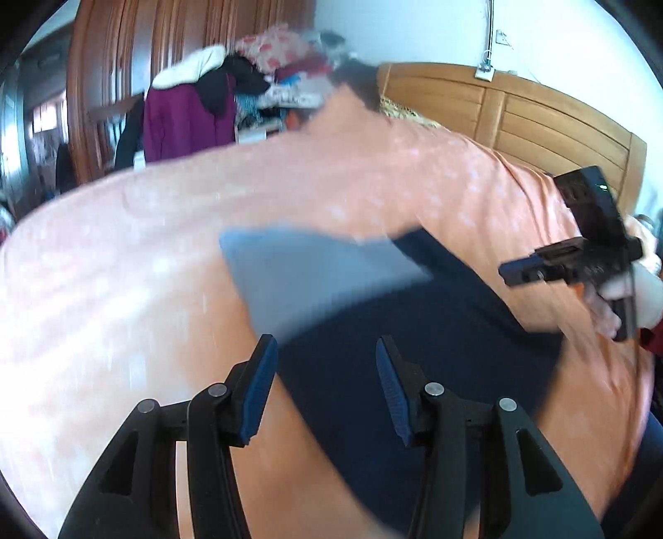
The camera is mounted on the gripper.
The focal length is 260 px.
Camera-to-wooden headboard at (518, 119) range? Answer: 66.5 cm
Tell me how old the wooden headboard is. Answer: I can't tell the headboard's age from a photo.
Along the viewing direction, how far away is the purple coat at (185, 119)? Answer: 91.3 cm
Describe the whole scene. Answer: A bedroom is seen from a gripper with two black jaws, facing a bed with a peach-coloured cover and a wooden headboard. A dark navy and light blue-grey cloth lies on the bed, and a hand on the right holds another black gripper device. A pile of clothes and a wooden wardrobe are in the background.
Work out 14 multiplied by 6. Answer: 84
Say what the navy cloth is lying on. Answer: The peach-coloured bed cover
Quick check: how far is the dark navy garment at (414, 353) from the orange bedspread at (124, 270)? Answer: 37.0 cm
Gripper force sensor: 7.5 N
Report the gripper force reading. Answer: 7.5 N
